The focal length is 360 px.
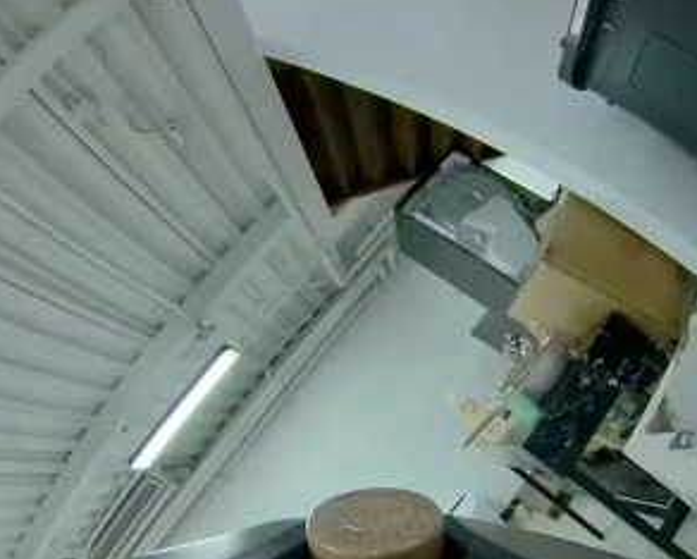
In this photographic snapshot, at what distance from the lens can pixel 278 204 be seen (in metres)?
2.596

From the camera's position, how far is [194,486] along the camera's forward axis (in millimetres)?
3041

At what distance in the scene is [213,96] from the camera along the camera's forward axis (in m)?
1.749

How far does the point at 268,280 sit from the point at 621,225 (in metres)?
2.566

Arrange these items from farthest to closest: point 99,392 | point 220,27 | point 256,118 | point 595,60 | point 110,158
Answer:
point 99,392 → point 256,118 → point 110,158 → point 220,27 → point 595,60

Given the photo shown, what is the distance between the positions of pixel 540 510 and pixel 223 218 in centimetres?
310.1

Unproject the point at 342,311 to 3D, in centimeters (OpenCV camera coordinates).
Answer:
(-6.3, 31.8, 359.4)

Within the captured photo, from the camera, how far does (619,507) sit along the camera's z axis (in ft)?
2.252

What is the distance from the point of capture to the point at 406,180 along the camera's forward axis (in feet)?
9.149

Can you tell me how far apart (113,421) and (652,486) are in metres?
2.948

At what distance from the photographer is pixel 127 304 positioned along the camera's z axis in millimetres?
2071

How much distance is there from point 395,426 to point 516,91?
288.9 cm

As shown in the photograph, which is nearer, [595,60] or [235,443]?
[595,60]

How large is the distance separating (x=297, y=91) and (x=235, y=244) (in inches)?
42.43

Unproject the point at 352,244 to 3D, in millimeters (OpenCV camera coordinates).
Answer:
(30, -320, 3356)

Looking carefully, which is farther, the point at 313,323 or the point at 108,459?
the point at 313,323

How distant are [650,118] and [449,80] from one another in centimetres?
65.6

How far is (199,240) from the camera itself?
2.293m

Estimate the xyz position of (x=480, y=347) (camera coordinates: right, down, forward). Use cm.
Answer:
(128.4, 64.6, 331.0)

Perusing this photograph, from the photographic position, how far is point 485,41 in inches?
48.74

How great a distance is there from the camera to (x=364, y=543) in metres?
0.076

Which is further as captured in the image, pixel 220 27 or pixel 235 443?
pixel 235 443

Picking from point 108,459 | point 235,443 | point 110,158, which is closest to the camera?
point 110,158
